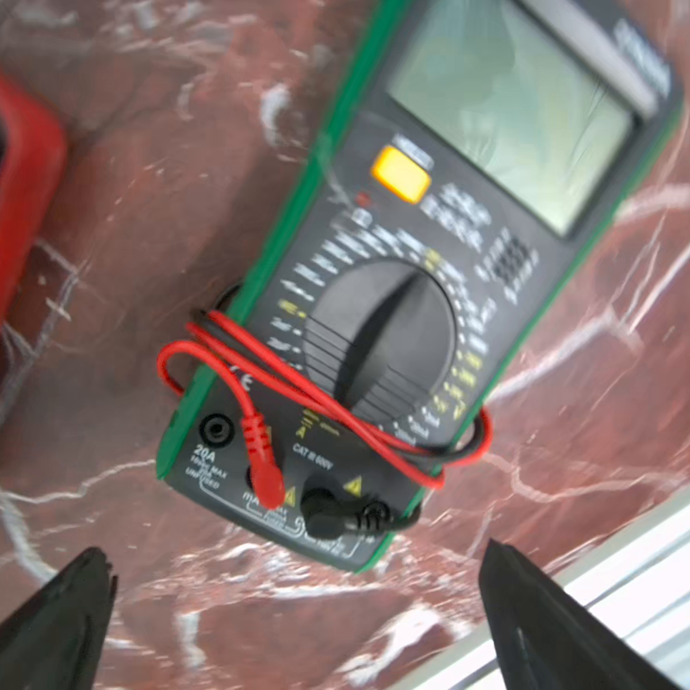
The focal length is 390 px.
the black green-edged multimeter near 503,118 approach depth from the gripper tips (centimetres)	5.4
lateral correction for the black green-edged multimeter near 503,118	right
